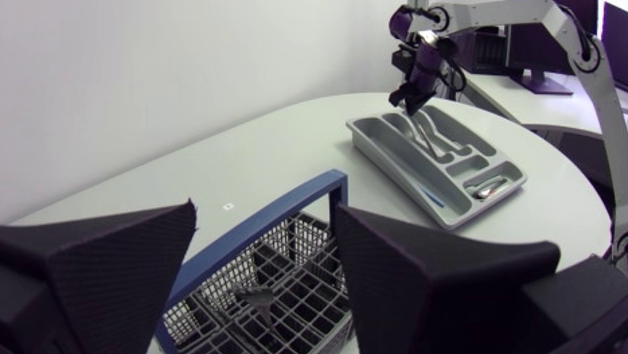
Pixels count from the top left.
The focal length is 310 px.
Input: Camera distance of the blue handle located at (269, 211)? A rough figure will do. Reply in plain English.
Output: Seen from the camera, the blue handle located at (269, 211) lies at a depth of 0.23 m.
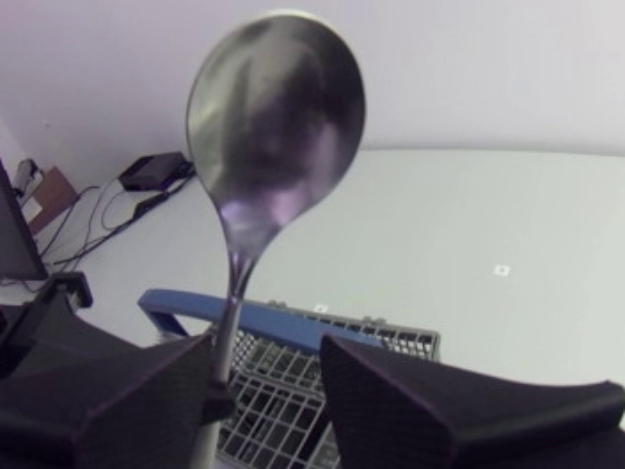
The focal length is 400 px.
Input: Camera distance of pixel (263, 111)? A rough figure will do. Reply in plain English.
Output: Seen from the camera, pixel (263, 111) lies at a depth of 0.09 m.
